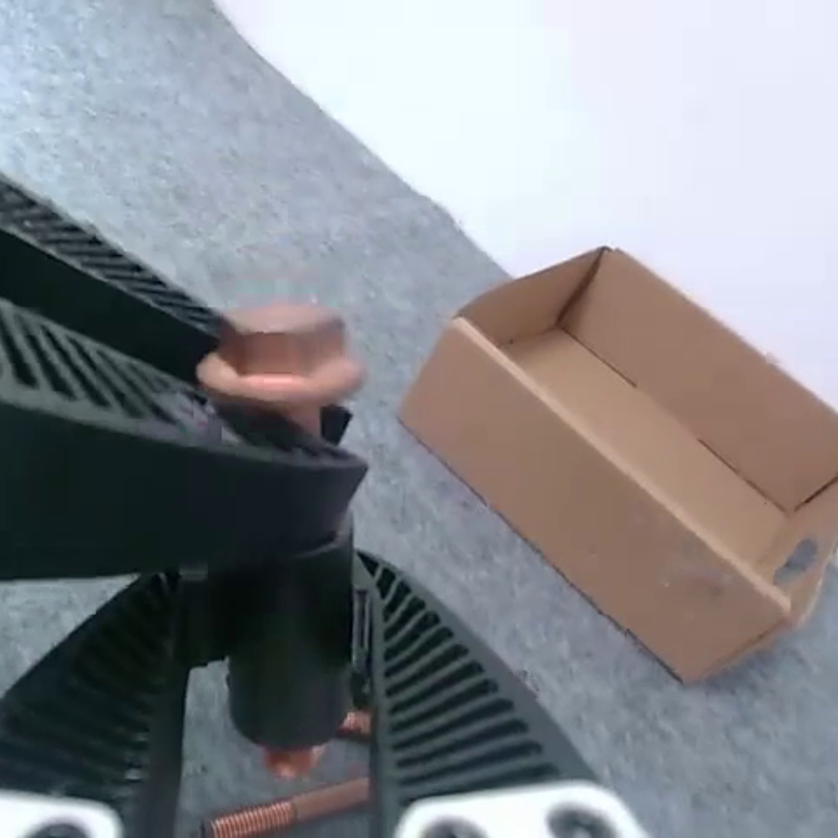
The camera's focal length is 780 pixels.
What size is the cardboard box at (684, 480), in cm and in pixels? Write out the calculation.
Physical span ≈ 19.6 cm
Endpoints: (476, 300), (816, 594)
Span in the image = √((816 − 476)² + (594 − 300)²) = 449 px
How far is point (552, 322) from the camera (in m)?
0.51
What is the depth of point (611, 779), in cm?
30.8
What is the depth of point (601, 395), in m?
0.48
